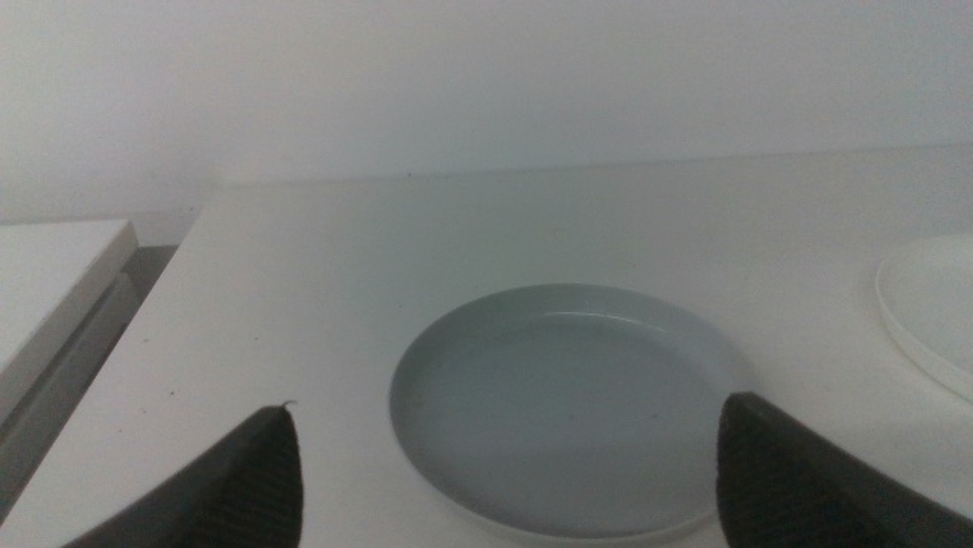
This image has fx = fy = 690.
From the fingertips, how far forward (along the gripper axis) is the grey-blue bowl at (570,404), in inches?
8.3 in
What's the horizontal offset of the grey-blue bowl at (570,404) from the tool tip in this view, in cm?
right by 4.1 cm
